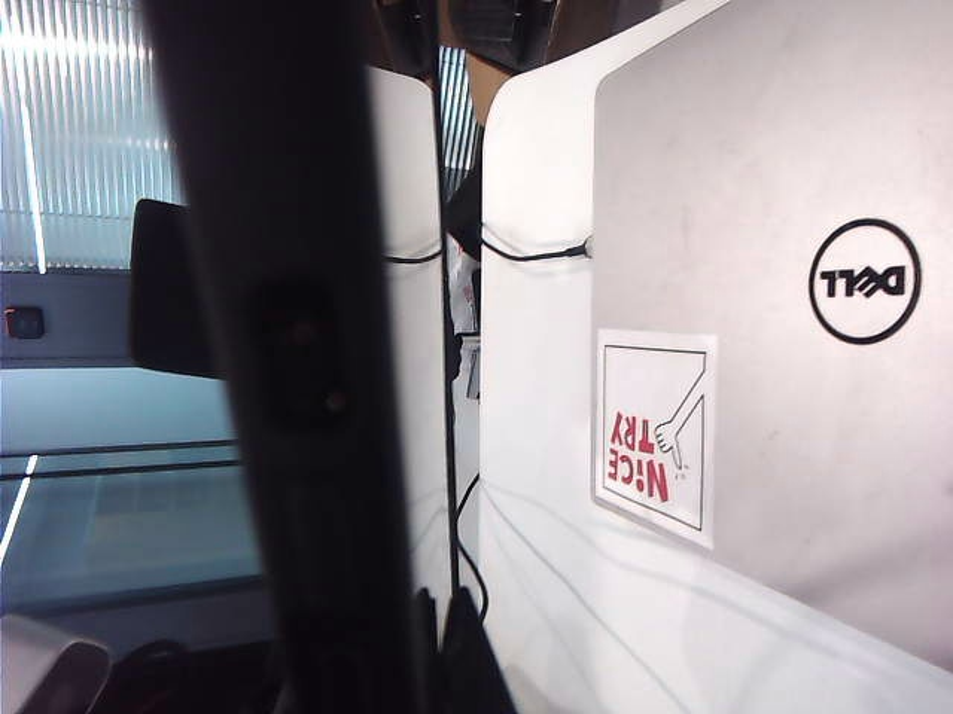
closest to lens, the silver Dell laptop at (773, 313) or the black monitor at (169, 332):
The silver Dell laptop.
